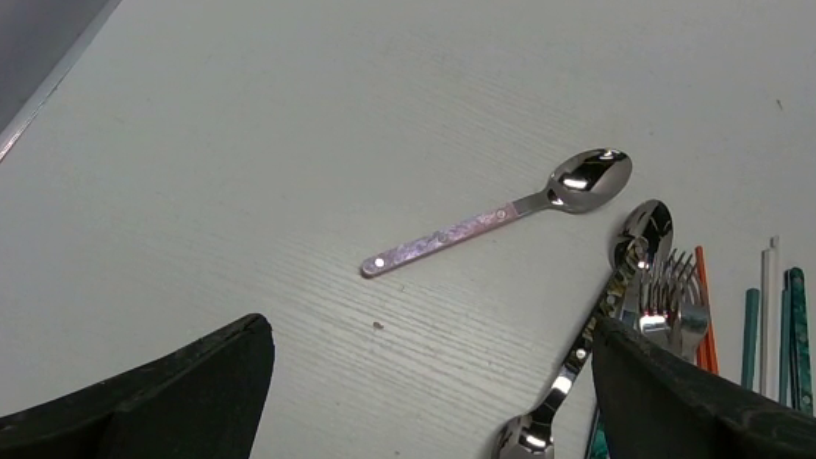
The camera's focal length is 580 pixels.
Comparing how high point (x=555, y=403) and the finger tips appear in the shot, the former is lower.
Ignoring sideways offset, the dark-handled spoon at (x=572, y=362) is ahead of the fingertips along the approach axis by 11.2 cm.
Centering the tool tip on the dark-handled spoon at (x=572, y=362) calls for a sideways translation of 8.6 cm to the right.
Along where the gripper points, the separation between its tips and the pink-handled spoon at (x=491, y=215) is 20.1 cm.
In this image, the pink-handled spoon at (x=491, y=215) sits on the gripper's right.
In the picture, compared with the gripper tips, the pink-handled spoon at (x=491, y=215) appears higher.
